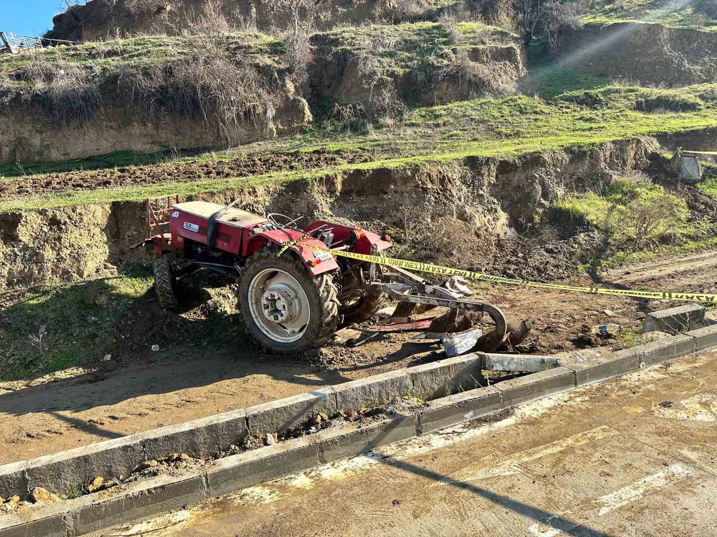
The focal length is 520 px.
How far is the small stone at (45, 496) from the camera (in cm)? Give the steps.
Opposite edges: (30, 497), (60, 498)
Physical size ~ 22.3 cm
Apparent size = sqrt((60 - 30)**2 + (498 - 497)**2) = 30 px
Depth = focal length * physical size / apparent size = 520 * 22.3 / 30 = 386.5 cm
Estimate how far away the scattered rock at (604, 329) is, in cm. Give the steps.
Opposite edges: (590, 329), (619, 329)
Physical size ~ 38.4 cm
Apparent size = 619 - 590 = 29 px
Depth = focal length * physical size / apparent size = 520 * 38.4 / 29 = 688.6 cm
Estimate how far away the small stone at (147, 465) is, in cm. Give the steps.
Opposite edges: (135, 468), (158, 464)
Physical size ~ 18.5 cm
Apparent size = sqrt((158 - 135)**2 + (468 - 464)**2) = 23 px
Depth = focal length * physical size / apparent size = 520 * 18.5 / 23 = 418.3 cm
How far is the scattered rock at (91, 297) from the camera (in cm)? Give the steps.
Opposite edges: (92, 285), (92, 306)
Physical size ~ 31.4 cm
Apparent size = 306 - 285 = 21 px
Depth = focal length * physical size / apparent size = 520 * 31.4 / 21 = 777.5 cm
